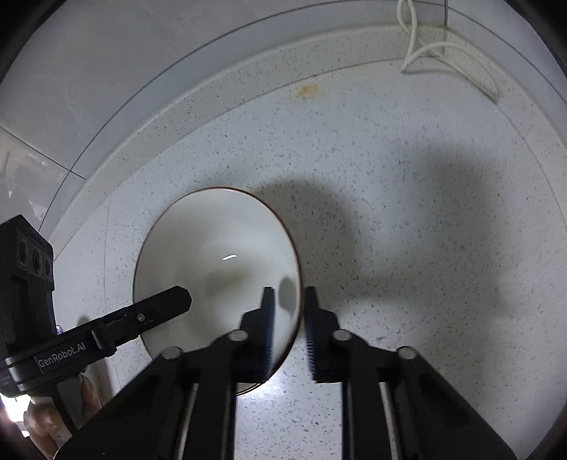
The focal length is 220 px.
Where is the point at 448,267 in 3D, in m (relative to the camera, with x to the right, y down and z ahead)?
(0.113, 0.020, 0.119)

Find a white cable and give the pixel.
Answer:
(443, 53)

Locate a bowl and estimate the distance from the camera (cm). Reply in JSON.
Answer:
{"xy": [213, 241], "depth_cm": 15.3}

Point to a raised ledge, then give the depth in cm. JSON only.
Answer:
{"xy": [198, 103], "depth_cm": 20.4}

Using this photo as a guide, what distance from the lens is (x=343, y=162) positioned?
163 mm

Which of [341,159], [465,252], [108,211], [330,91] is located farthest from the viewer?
[108,211]

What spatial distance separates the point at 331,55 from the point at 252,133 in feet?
0.439

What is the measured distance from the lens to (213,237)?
15.1 cm

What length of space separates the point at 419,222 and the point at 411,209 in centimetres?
1.1

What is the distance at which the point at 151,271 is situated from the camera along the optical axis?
0.141 m

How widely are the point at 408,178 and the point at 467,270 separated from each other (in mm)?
83

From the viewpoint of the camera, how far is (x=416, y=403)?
1.63 inches

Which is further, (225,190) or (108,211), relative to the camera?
(108,211)

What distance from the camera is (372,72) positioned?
18.4 cm

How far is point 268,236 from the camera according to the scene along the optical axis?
133 mm

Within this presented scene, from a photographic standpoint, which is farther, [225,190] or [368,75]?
[368,75]

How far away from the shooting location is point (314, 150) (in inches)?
6.85

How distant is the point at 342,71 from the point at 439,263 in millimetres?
229

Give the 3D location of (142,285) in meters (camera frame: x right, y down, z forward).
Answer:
(-0.107, 0.035, 0.135)

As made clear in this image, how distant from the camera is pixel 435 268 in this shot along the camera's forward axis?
12.2cm
